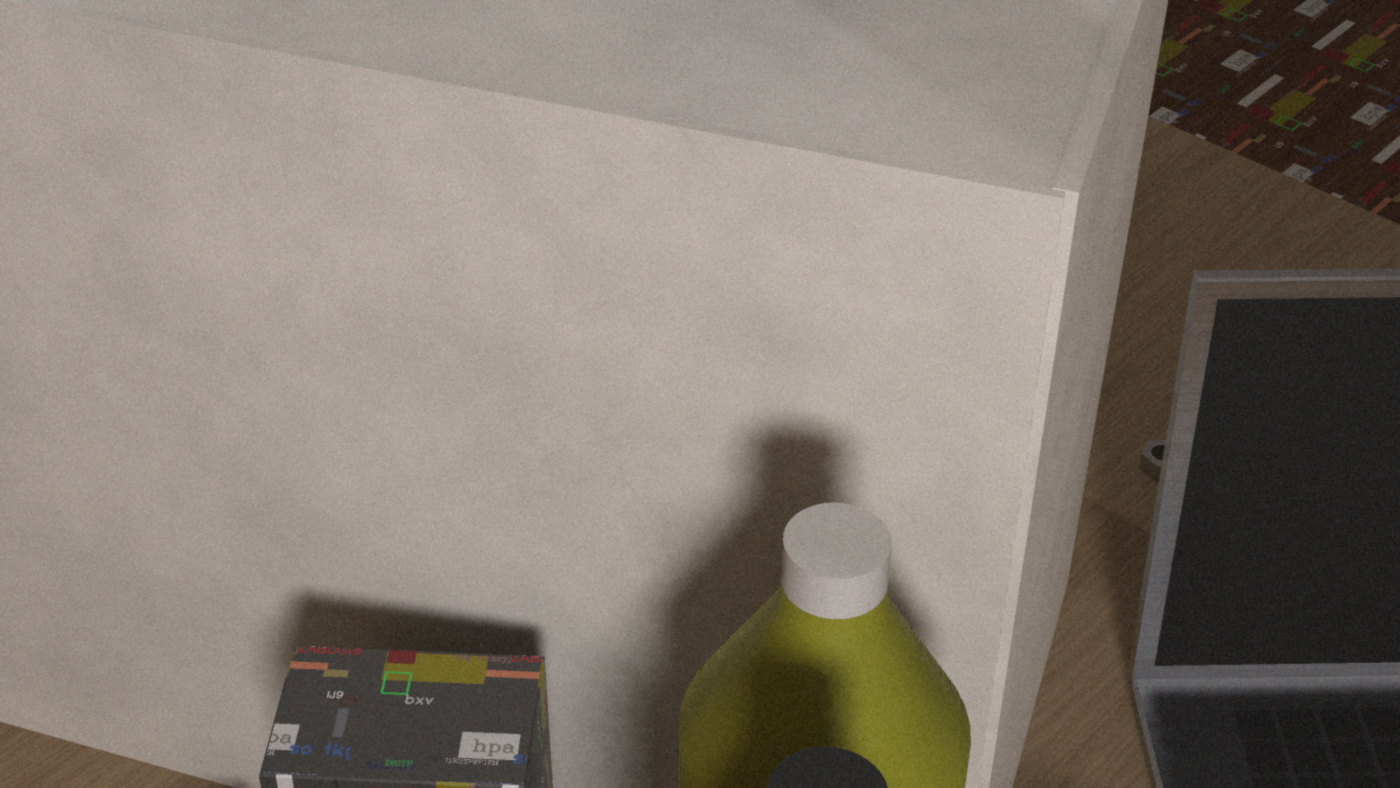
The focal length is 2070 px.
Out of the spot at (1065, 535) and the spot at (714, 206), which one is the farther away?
spot at (1065, 535)
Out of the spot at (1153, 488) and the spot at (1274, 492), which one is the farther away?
spot at (1153, 488)
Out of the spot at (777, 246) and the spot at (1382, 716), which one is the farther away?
spot at (1382, 716)
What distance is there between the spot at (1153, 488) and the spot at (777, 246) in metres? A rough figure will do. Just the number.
0.48
